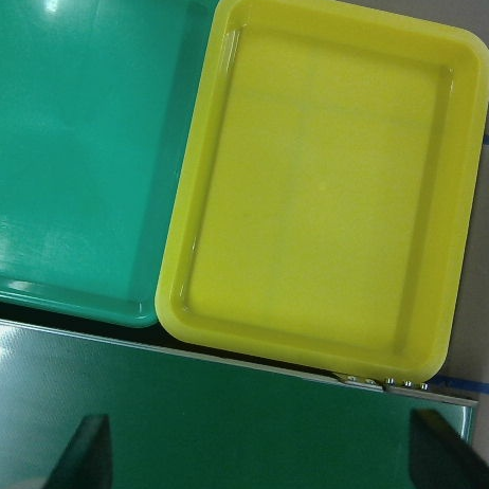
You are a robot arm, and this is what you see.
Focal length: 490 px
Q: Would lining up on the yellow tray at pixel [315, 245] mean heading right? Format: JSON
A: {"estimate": true}
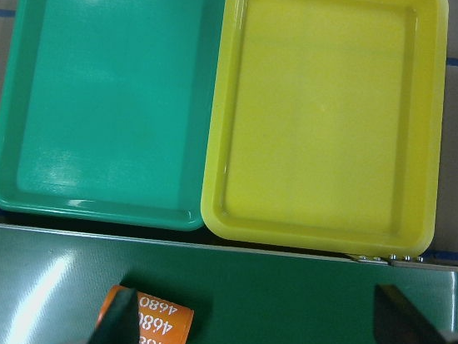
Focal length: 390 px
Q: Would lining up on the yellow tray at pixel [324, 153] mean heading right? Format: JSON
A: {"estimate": true}
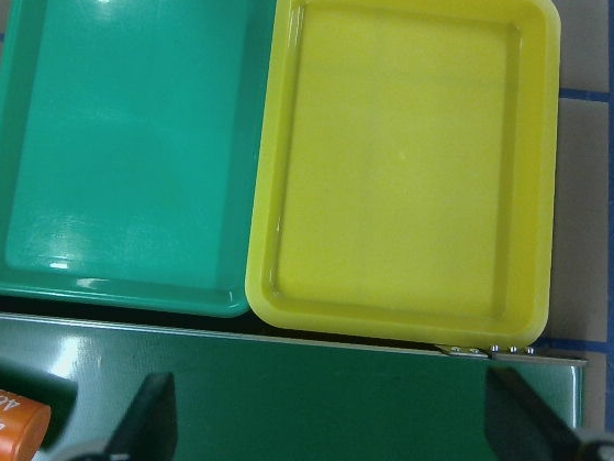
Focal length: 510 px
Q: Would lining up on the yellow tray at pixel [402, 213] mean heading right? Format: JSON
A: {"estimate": true}
